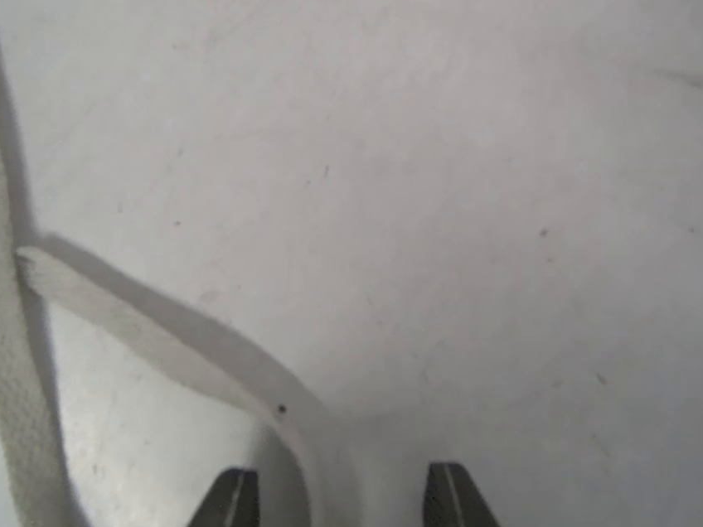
The distance from the surface at <564, 455> to the surface at <461, 200> is 45 millimeters.
From the surface at <660, 490> to the surface at <166, 295> it is 93 millimeters.
Measured in 3D, the distance from the surface at <392, 282> to the surface at <463, 12> is 47 millimeters.
The range from the camera to the surface at <166, 295> is 104 millimeters.
